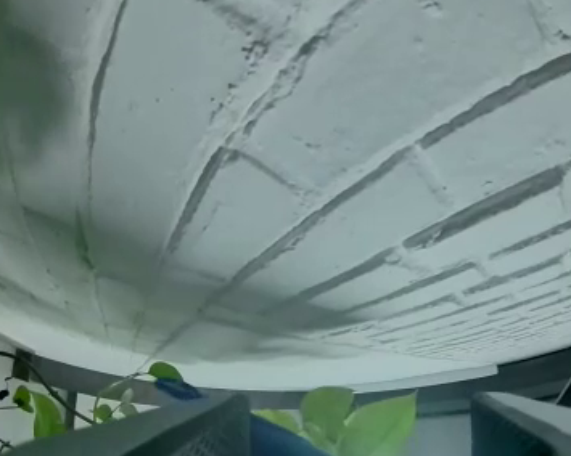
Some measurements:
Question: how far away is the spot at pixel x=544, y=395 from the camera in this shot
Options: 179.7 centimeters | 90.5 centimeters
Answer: 90.5 centimeters

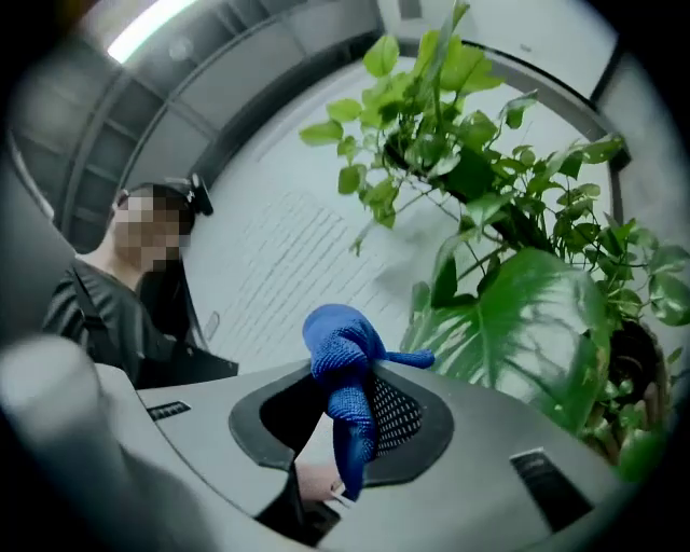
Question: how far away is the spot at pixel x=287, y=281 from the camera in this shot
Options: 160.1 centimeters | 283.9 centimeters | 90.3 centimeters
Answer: 90.3 centimeters

